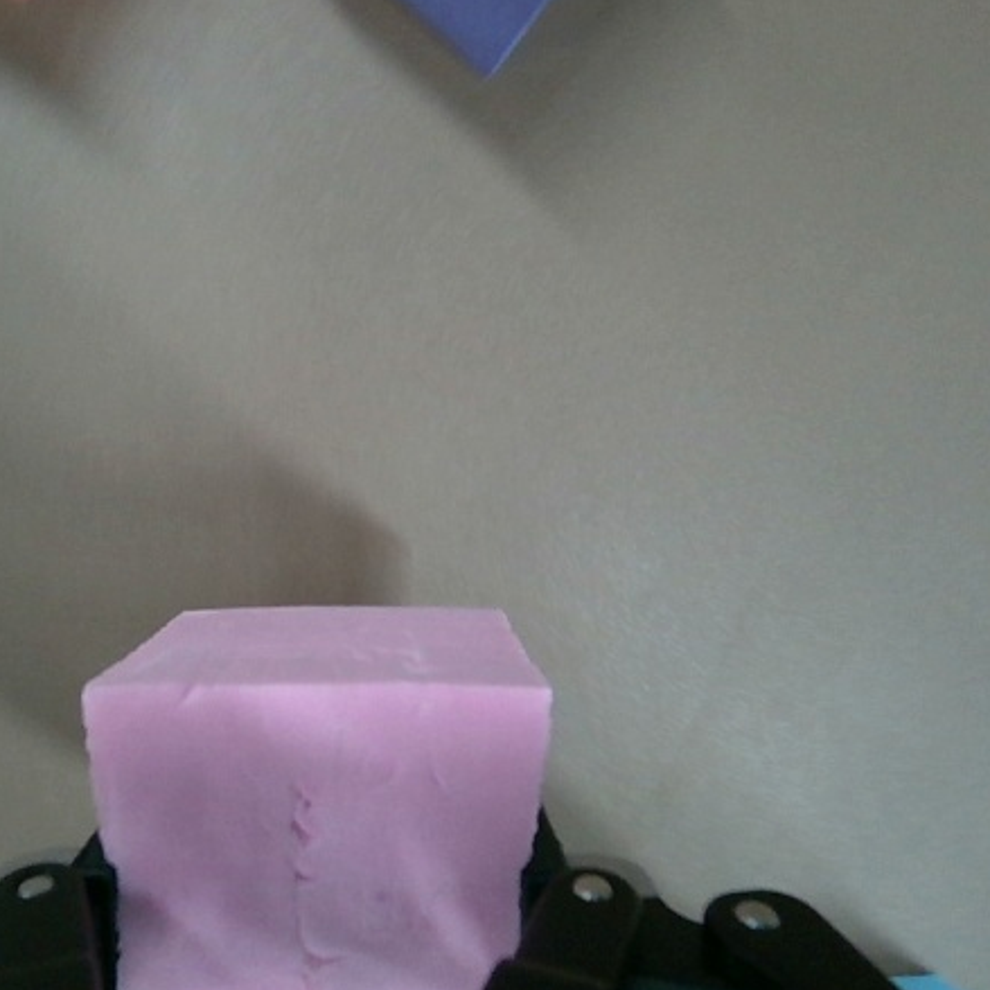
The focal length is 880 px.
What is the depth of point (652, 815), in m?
0.226
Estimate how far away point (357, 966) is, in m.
0.128
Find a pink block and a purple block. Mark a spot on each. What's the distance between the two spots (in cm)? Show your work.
Pink block: at (321, 776), depth ≈ 12.1 cm
Purple block: at (481, 1), depth ≈ 17.6 cm
Gap in the image plane ≈ 14.3 cm
Depth gap = 17.6 - 12.1 = 5.5 cm
Distance = sqrt(gap in the image plane^2 + depth gap^2) = sqrt(14.3^2 + 5.5^2) = 15.3 cm
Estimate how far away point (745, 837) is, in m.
0.231
